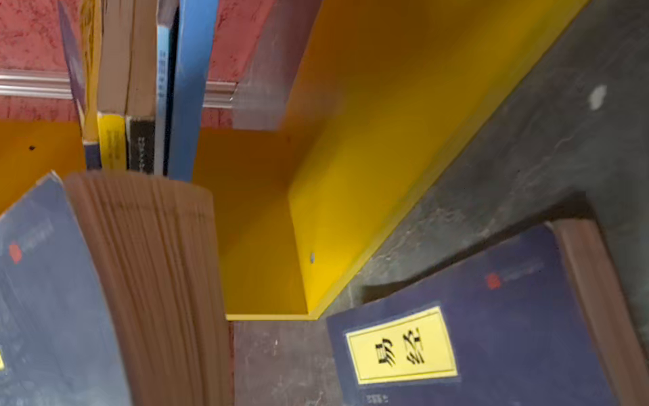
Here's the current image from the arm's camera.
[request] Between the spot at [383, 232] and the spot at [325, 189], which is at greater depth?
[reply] the spot at [325, 189]
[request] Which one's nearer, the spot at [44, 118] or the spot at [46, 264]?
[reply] the spot at [46, 264]
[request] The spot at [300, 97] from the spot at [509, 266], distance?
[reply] 11.4 in
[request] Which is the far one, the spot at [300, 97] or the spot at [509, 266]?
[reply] the spot at [300, 97]
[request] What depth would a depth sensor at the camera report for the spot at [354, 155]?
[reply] 13.6 in
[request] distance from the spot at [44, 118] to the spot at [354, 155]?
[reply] 26.7 in
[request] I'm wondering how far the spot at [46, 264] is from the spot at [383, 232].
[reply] 9.1 in
